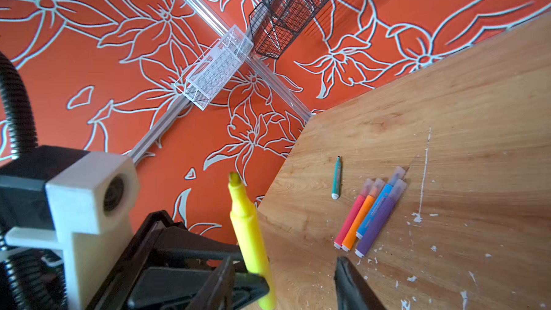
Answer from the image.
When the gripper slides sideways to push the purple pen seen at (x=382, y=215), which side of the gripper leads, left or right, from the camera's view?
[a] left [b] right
b
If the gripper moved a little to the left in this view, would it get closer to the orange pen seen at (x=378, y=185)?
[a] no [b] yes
a
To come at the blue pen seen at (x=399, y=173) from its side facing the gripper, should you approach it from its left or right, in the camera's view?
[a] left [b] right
a
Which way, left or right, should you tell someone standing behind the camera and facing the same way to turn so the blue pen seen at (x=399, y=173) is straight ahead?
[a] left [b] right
b
